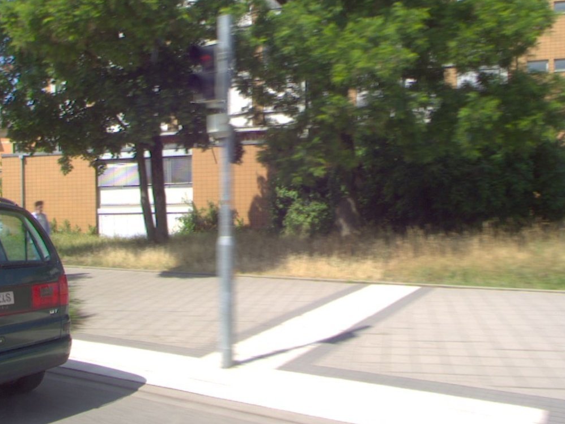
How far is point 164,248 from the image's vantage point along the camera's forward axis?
56.3ft

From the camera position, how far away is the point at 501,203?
18.6 m

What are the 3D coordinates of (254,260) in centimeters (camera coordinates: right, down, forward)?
(-69, 113, 1345)

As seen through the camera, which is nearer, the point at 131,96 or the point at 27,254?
the point at 27,254

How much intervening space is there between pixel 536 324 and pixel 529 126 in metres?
7.21

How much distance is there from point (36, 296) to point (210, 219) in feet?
77.6

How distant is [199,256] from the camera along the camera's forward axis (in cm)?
1542

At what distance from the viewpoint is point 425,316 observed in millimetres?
7961

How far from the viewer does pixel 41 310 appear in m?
4.03

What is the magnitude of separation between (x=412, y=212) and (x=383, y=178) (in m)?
2.73

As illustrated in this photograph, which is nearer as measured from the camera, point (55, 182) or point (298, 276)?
point (298, 276)

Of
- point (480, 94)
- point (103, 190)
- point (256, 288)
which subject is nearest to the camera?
point (256, 288)

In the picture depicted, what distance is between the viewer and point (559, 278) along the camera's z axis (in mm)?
10017

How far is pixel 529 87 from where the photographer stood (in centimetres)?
1328

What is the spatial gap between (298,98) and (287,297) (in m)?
4.99

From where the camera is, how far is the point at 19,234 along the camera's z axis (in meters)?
4.97

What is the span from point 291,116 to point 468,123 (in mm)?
3986

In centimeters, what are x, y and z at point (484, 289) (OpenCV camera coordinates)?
(347, 129, 976)

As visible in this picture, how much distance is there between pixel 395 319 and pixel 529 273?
398 centimetres

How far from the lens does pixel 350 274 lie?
11.8m

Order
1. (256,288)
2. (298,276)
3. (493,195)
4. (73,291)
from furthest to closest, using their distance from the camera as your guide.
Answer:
(493,195) > (298,276) > (256,288) > (73,291)

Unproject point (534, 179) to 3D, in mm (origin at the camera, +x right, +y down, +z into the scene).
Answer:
(8648, -1060, 19558)

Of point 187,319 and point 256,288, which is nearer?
point 187,319
